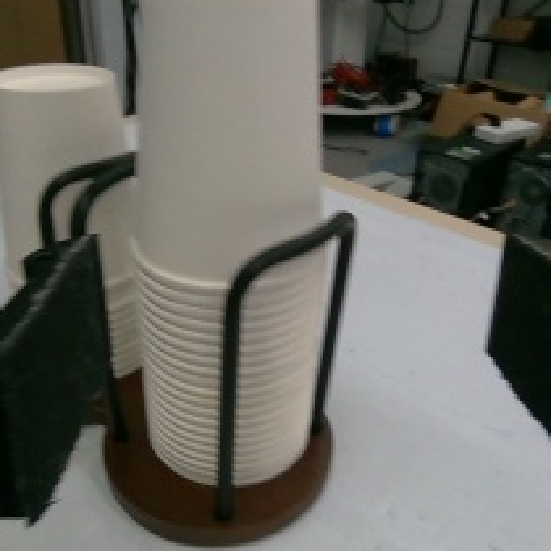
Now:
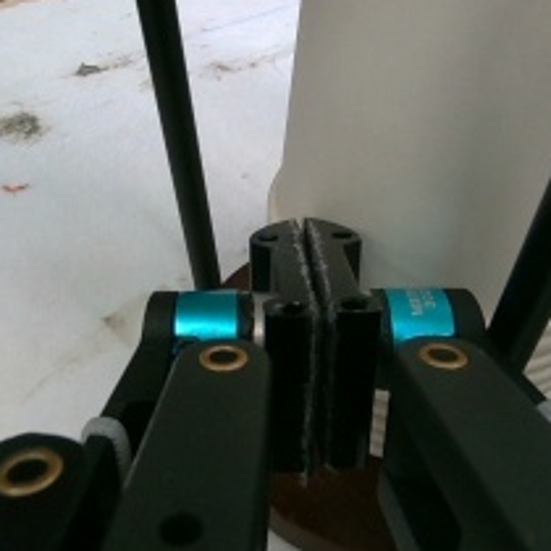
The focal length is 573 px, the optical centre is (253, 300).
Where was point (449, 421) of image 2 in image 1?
on the gripper
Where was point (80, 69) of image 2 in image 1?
out of view
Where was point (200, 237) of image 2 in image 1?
out of view
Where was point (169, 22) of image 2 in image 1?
out of view
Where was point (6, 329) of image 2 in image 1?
out of view
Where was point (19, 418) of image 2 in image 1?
out of view
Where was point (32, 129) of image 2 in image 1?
out of view
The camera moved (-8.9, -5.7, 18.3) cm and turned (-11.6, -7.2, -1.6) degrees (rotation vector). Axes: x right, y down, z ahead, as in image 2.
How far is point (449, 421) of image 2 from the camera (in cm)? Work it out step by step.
In image 1: it moves with the camera, so can't triangulate
Depth ≈ 5.7 cm
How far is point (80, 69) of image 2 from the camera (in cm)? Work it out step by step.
In image 1: out of view, so can't triangulate
Depth ≈ 31.8 cm
